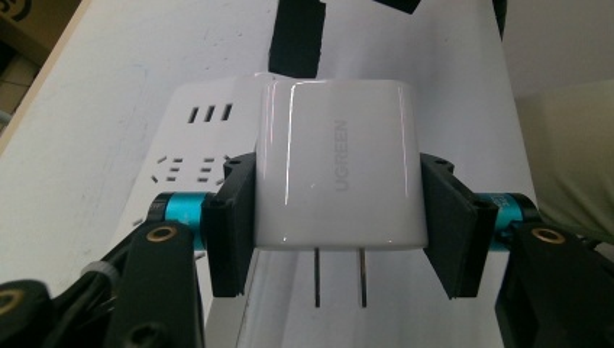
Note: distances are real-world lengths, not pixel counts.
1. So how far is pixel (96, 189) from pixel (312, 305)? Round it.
~22 cm
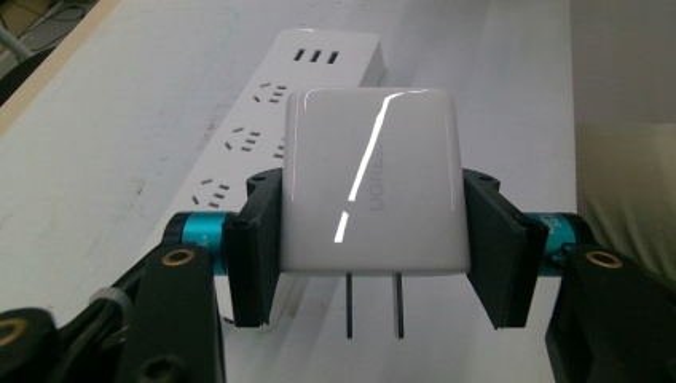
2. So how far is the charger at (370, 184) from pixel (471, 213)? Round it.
~3 cm
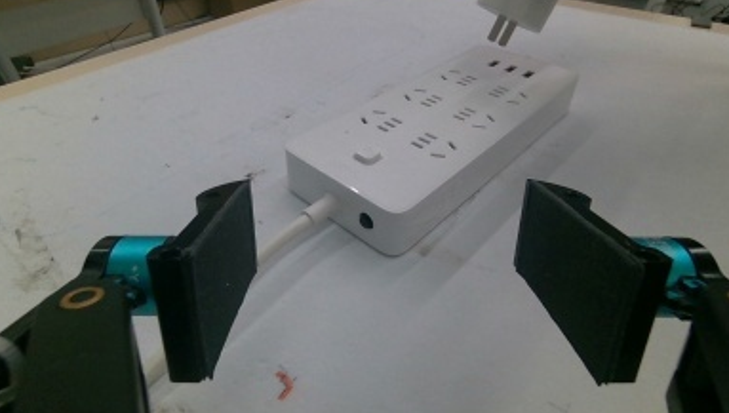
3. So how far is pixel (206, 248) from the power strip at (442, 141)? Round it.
~18 cm
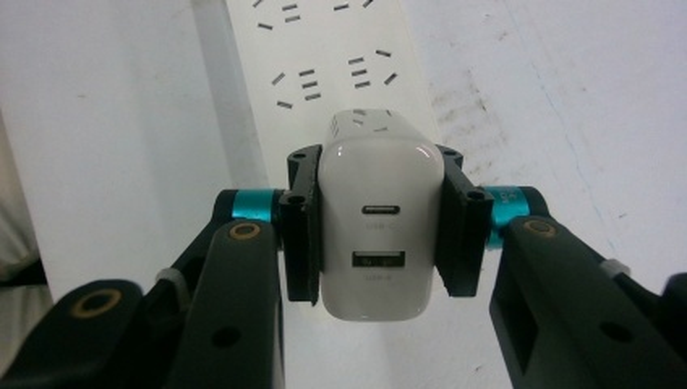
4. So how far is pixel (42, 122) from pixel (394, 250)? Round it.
~22 cm
